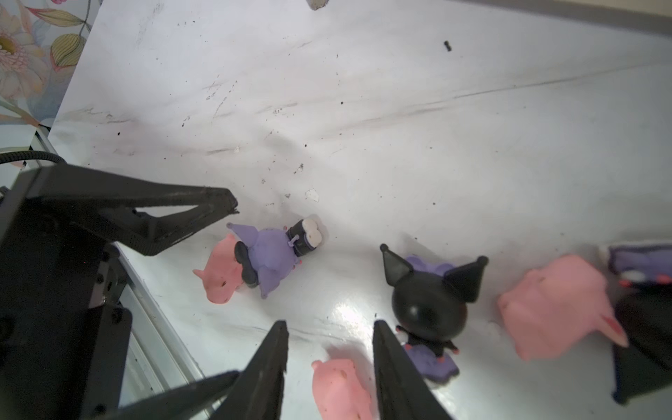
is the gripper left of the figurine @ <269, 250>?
Nope
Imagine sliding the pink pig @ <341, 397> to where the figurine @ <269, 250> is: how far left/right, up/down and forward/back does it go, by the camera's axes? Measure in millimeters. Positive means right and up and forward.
(-47, 75, 23)
